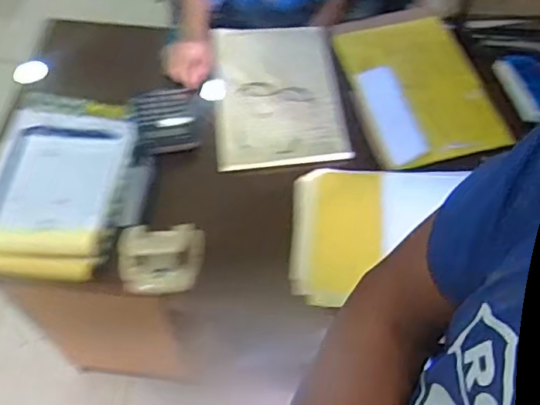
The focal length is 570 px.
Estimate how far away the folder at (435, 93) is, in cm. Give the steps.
Endpoints: (399, 23), (448, 160)
True size ≈ 27.1 cm
Size in the image = √((448 - 399)² + (160 - 23)²) = 145 px
Depth = focal length · true size / size in the image = 570 · 27.1 / 145 = 106.5 cm
